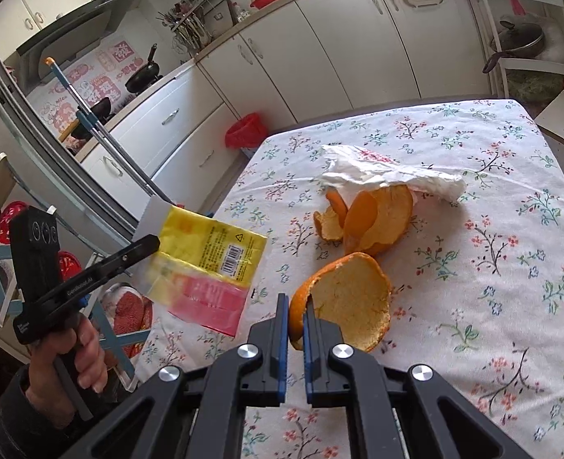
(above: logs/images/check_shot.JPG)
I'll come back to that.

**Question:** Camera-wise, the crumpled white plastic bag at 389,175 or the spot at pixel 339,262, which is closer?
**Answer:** the spot at pixel 339,262

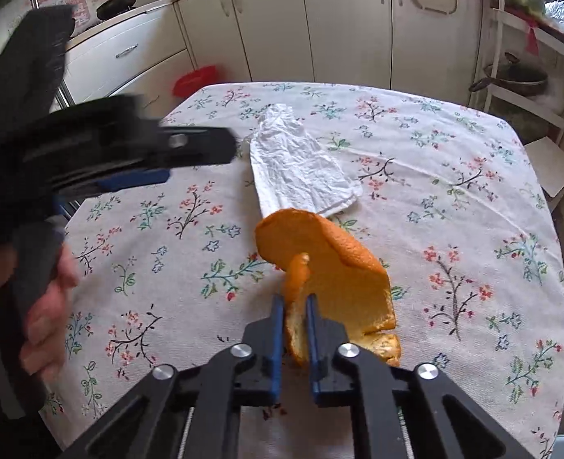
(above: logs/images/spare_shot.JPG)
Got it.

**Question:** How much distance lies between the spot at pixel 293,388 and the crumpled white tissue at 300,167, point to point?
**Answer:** about 15.5 cm

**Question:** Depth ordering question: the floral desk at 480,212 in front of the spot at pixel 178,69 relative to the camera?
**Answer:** yep

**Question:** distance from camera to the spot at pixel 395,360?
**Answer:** about 9.3 cm

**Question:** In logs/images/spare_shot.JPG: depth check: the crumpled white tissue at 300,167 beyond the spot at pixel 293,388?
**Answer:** yep

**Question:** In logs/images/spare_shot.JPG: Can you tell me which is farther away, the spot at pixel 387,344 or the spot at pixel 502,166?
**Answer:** the spot at pixel 502,166

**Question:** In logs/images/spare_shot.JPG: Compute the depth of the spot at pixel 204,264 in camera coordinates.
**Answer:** about 16.6 cm

